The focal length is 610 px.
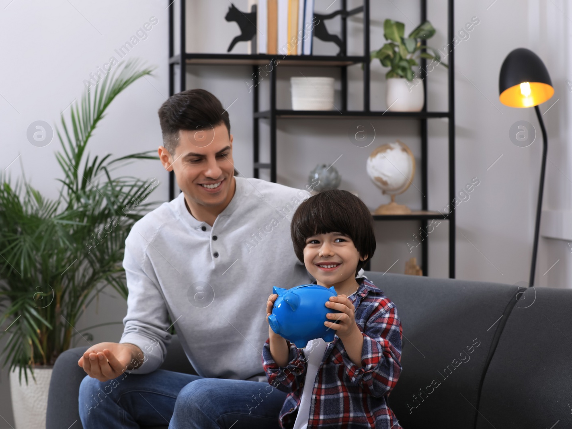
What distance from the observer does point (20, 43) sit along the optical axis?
2624mm

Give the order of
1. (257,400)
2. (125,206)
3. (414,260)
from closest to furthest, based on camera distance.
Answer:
(257,400) < (125,206) < (414,260)

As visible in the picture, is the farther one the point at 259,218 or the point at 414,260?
the point at 414,260

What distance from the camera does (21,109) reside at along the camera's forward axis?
103 inches

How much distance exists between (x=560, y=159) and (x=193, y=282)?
2.07 m

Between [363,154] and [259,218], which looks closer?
[259,218]

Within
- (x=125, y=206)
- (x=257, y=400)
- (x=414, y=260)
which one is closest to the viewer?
(x=257, y=400)

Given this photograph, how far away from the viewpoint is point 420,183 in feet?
9.96

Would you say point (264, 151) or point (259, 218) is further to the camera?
point (264, 151)

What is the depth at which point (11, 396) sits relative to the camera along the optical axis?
2.43 meters

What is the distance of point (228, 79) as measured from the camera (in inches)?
111

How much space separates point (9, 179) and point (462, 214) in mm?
2143

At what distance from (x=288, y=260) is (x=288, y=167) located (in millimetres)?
1320

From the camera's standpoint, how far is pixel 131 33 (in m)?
2.71

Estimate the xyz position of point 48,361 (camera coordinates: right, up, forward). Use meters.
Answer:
(-0.94, -0.58, 2.40)

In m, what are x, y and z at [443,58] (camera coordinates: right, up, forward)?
(0.77, 0.76, 2.98)

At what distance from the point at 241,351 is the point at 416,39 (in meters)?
1.81

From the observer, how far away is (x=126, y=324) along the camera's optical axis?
5.33 ft

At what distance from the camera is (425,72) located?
2.95 m

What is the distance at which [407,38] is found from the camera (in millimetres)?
2760

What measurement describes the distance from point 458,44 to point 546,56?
43cm

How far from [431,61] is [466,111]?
12.4 inches

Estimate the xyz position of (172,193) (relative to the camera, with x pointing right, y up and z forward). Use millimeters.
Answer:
(-512, 95, 2734)
